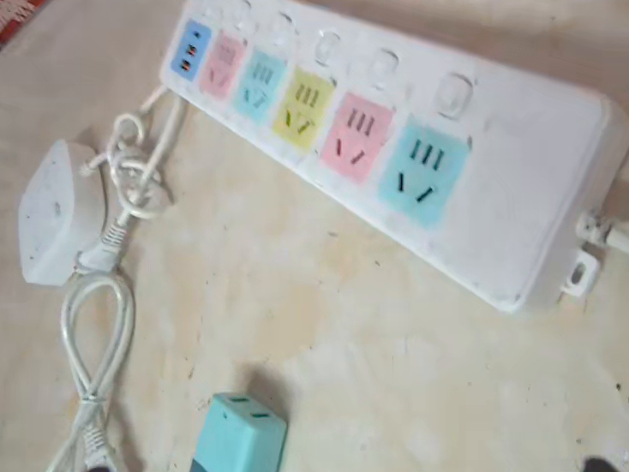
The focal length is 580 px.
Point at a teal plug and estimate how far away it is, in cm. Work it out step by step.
Location: (238, 455)
Endpoints: (196, 447), (280, 471)
Apparent span = sqrt((280 - 196)^2 + (471 - 447)^2) = 87 px
Physical span ≈ 4.4 cm
Distance from the camera = focal length * physical span / apparent span = 580 * 4.4 / 87 = 29.3 cm
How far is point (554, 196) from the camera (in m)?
0.20
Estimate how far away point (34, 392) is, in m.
0.50
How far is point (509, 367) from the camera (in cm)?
22.8
